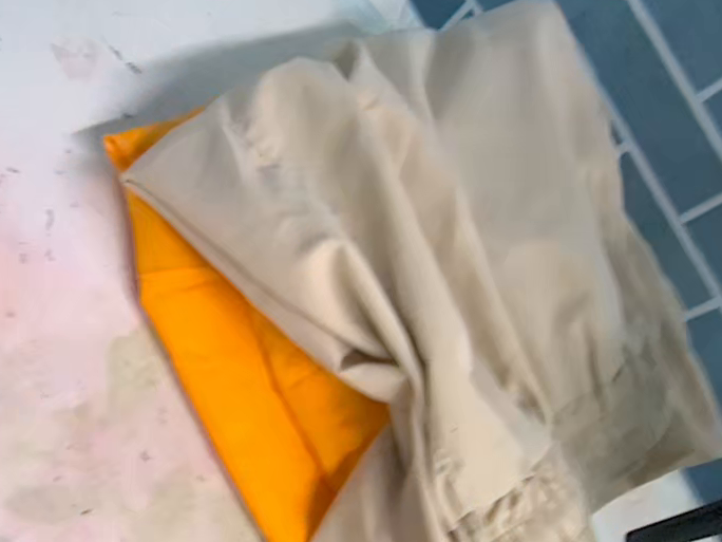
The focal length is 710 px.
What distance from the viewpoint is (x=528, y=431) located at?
346 millimetres

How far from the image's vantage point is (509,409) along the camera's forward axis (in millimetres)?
351

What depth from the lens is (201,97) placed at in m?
0.443

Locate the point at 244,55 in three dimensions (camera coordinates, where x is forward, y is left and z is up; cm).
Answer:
(48.9, 7.6, 12.3)

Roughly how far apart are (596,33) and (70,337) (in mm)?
471

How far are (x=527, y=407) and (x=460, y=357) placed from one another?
59 millimetres

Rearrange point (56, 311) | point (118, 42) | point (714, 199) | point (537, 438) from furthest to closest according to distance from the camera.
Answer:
point (714, 199) > point (118, 42) > point (537, 438) > point (56, 311)

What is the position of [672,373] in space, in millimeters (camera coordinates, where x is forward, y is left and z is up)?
(451, -152, -56)

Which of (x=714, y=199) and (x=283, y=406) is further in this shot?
(x=714, y=199)

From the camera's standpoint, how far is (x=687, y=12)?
0.628 metres

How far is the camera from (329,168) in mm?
360

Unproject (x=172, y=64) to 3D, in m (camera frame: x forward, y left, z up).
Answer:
(0.438, 0.109, 0.111)

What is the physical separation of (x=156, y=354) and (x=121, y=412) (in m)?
0.038

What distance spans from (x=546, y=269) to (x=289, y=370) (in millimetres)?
138

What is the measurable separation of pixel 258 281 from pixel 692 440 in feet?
0.828

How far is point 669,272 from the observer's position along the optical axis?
658 millimetres

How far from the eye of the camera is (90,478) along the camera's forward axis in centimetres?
29.0

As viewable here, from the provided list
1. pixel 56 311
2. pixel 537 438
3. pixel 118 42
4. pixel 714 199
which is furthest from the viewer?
pixel 714 199

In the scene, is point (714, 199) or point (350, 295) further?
point (714, 199)

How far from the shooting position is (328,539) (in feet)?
1.082

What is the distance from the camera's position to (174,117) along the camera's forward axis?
16.58 inches

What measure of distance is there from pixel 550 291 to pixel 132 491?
0.228 metres

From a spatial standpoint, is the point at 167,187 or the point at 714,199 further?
the point at 714,199
